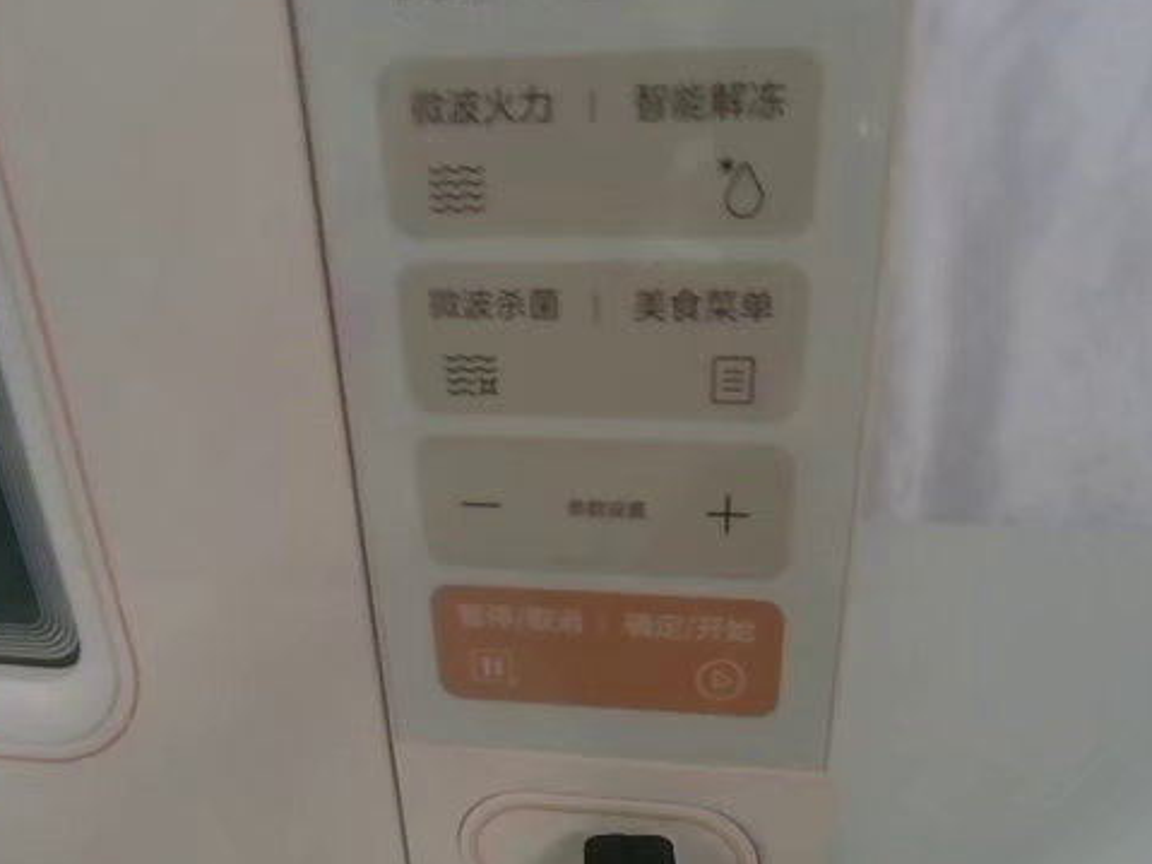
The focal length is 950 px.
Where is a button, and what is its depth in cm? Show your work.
Position in the image: (520, 504)
Edges: (425, 503), (791, 514)
Size in pixels = √((791 - 425)² + (514 - 503)²) = 366 px
Real size ≈ 5.6 cm
Depth = focal length × real size / size in pixels = 950 × 5.6 / 366 = 14.5 cm
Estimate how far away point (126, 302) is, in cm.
14.5
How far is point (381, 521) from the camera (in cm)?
15.3
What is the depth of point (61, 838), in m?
0.205
